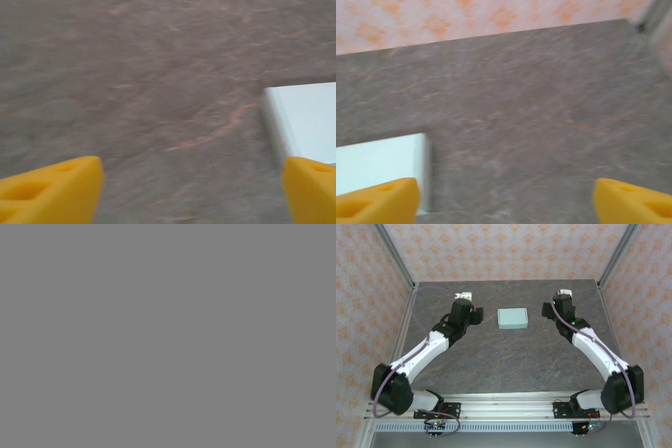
- teleop check: sideways distance from claw to the paper box seen at (330, 121)?
[1] right by 16.8 cm [2] left by 16.8 cm
- [1]
- What's the forward offset of the paper box seen at (330, 121) from the fingertips along the tool axis?
[1] 25.6 cm [2] 11.1 cm [3] 7.3 cm [4] 16.9 cm
- [4]
